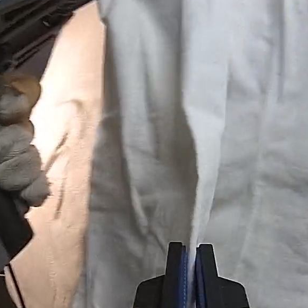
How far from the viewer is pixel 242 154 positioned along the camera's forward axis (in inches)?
5.19

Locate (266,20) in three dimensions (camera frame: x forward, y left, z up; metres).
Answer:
(0.144, -0.053, 0.066)

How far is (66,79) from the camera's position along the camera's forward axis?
331mm

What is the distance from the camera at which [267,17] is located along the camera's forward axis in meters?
0.144

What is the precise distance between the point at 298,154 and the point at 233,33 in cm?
6.7

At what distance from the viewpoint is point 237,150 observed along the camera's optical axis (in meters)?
0.133

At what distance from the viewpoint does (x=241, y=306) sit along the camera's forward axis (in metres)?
0.078

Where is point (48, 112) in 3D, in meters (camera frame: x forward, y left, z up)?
(0.346, 0.117, 0.046)

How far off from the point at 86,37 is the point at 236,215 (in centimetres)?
26.5

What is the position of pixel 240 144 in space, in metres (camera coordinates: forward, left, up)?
(0.133, -0.036, 0.004)

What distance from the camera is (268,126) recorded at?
13.0 centimetres

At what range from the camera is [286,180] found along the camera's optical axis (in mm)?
123

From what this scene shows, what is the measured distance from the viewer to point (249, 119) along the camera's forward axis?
0.134 metres

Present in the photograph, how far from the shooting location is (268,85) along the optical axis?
0.440 feet

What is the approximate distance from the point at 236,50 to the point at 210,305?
0.113 m
